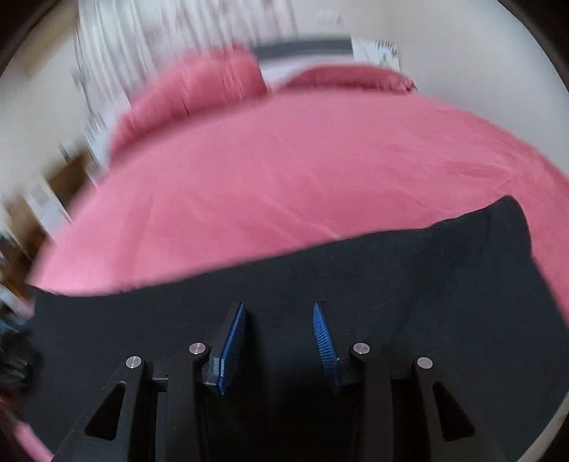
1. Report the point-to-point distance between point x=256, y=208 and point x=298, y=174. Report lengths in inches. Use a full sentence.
In the real scene, point x=256, y=208 and point x=298, y=174 are separated by 3.6 inches, point to point.
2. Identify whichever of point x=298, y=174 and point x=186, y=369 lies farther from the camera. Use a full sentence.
Between point x=186, y=369 and point x=298, y=174, the one that lies farther from the camera is point x=298, y=174.
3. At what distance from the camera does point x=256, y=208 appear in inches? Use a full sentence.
The distance between the lens and point x=256, y=208 is 10.7 inches.
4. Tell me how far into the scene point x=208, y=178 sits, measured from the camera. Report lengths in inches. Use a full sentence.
Point x=208, y=178 sits 14.3 inches from the camera.
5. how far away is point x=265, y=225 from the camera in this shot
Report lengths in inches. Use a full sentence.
The depth of point x=265, y=225 is 9.8 inches.
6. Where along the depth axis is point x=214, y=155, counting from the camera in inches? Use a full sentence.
Relative to the camera, point x=214, y=155 sits at a depth of 17.5 inches.
